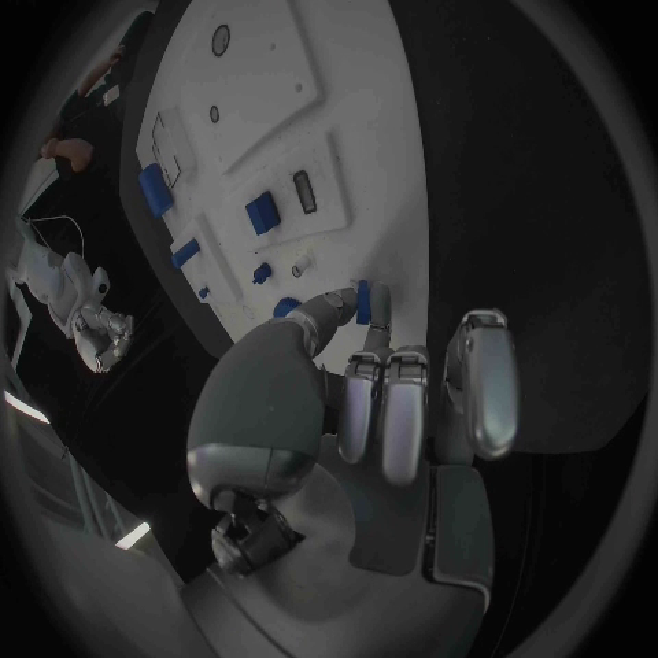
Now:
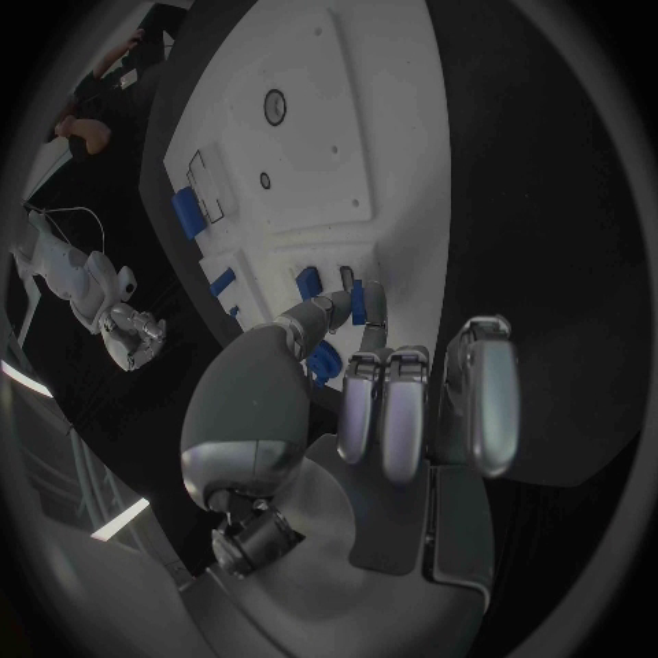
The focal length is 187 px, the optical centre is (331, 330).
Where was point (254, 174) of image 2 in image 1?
[205, 113]
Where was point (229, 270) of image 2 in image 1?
[193, 241]
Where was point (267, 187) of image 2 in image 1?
[217, 119]
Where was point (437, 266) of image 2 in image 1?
[409, 134]
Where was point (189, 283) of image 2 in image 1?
[169, 282]
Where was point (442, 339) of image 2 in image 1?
[435, 250]
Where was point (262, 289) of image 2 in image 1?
[227, 255]
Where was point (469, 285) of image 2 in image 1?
[456, 156]
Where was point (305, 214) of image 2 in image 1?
[251, 129]
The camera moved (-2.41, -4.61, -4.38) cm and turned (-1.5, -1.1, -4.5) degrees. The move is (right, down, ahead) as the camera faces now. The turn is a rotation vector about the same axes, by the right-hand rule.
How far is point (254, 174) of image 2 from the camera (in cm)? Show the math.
Match in image 1: (205, 113)
Lens distortion: too large to triangulate
Depth: about 13.7 cm
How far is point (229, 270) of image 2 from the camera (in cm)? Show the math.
Match in image 1: (193, 241)
Lens distortion: too large to triangulate
Depth: about 23.9 cm
